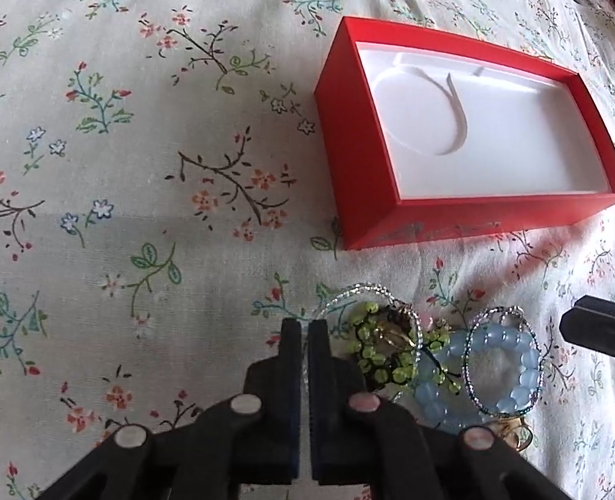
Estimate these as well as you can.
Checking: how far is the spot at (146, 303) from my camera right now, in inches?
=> 5.4 inches
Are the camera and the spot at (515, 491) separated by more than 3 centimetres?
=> yep
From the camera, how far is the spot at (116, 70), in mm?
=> 156 millimetres
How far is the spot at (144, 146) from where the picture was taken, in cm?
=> 14.9 centimetres
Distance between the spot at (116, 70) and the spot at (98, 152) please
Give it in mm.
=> 52 millimetres
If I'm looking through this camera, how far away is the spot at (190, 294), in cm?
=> 14.5 centimetres
